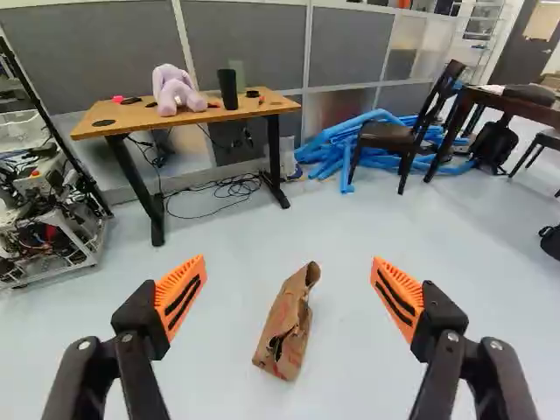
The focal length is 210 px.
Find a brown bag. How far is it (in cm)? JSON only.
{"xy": [290, 321], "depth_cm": 67.7}
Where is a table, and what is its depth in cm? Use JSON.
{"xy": [136, 116], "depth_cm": 82.9}
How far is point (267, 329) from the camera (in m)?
0.844
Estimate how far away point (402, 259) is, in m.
1.238
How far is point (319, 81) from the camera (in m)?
1.603
